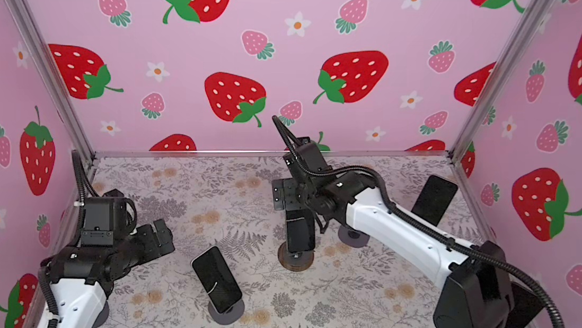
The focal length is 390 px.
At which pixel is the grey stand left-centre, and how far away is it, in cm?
(227, 317), 89.9 cm
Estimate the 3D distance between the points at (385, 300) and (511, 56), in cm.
69.4
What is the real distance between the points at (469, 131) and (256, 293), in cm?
81.7
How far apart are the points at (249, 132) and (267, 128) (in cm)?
5.6
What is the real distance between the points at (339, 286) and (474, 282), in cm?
49.7
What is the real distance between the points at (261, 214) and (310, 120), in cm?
32.9
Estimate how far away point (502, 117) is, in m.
1.056
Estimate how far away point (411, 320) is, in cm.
89.7
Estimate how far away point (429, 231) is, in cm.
53.0
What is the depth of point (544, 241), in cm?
89.6
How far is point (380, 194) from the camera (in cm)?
60.0
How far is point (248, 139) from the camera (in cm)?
123.1
